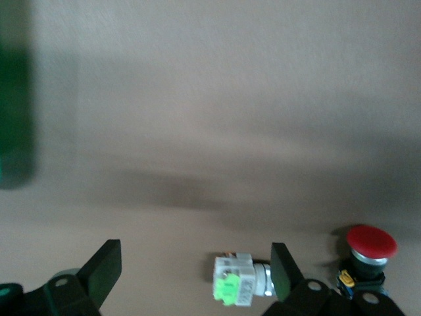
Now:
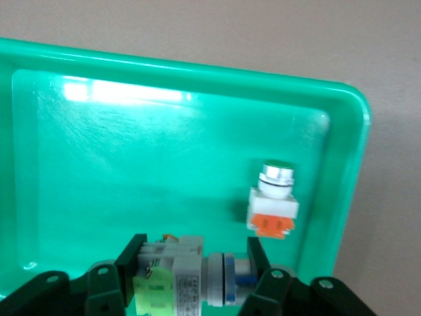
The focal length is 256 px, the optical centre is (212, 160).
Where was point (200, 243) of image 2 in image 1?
moved
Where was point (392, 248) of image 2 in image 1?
[104, 70]
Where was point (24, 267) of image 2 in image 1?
out of view
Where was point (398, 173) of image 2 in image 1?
out of view
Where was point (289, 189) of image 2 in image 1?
out of view
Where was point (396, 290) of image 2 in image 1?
[121, 132]
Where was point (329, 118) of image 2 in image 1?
out of view
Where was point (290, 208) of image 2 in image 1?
out of view
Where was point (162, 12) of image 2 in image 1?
out of view
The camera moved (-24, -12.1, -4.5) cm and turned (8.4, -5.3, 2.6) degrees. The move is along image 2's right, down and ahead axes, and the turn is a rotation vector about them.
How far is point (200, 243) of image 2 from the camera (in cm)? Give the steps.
Same point in image 1: it moved, so can't triangulate
Estimated depth ≈ 14.9 cm
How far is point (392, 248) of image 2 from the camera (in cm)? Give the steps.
Same point in image 1: (104, 70)
Lens distortion: small
Corrected for the turn = (104, 70) rotated by (-8.4, 5.3, -2.6) degrees = (132, 117)
Parallax in x = 132 − 392 = -260 px
Pixels from centre = 132 − 212 = -80 px
Depth = (focal length × move right − pixels from centre × move ahead) / parallax = (256 × (-24) − (-80) × (-4.5)) / (-260) = (-6144 − 360) / (-260) = -6504 / (-260) = 25.0 cm
